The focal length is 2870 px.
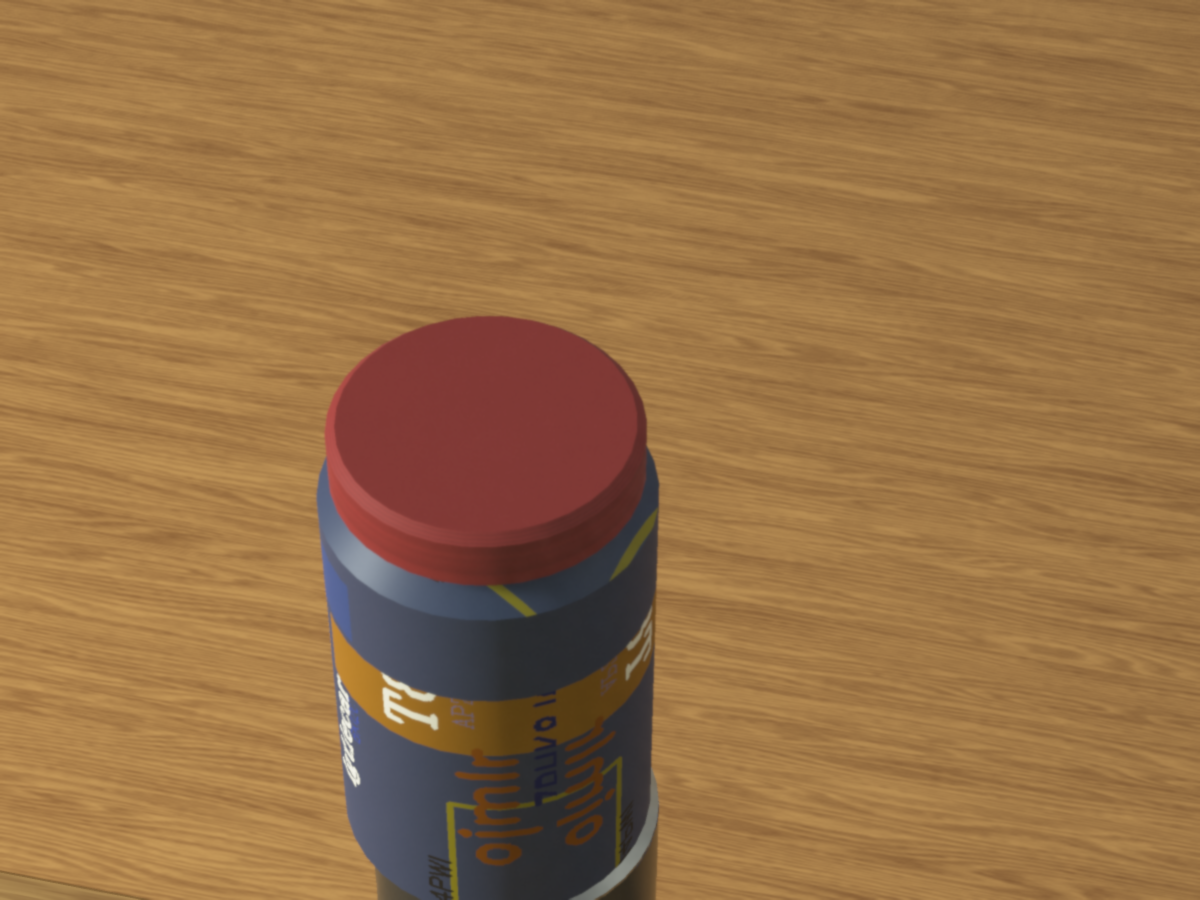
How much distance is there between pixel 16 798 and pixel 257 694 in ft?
0.522

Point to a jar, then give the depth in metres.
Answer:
[491,608], 0.553 metres

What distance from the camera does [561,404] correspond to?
1.854 feet

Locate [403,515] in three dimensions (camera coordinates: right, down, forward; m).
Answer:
(-0.037, 0.012, 0.545)

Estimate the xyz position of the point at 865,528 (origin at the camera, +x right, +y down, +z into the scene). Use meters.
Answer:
(0.173, 0.051, 1.870)

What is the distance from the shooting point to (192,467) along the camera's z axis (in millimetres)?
1905

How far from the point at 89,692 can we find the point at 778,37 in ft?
2.608

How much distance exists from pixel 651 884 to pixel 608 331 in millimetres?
1345

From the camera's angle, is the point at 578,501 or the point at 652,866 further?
the point at 652,866

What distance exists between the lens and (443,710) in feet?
1.885

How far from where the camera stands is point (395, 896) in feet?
2.140

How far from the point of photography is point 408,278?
6.673 ft

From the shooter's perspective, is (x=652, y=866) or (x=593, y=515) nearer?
(x=593, y=515)

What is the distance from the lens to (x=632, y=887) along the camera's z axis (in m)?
0.650

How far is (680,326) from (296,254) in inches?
11.11

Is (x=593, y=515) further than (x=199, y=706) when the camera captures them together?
No

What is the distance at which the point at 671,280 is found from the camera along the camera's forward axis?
203.4 cm

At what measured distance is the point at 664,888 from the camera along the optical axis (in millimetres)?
1673
